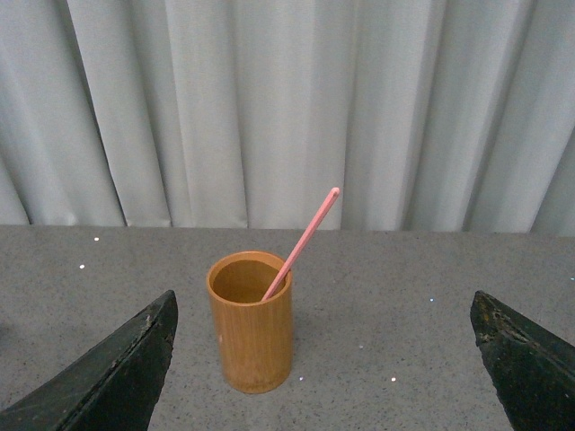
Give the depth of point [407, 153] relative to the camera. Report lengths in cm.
Looks like 57.9 centimetres.

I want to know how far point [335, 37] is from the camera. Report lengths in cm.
Depth: 49.2 centimetres.

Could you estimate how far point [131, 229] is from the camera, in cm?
The camera is 64.1 centimetres from point [131, 229].

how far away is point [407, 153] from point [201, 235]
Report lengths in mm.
I get 373 millimetres.

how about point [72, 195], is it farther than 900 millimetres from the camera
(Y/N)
N

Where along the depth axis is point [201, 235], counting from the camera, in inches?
Close to 24.6 inches.

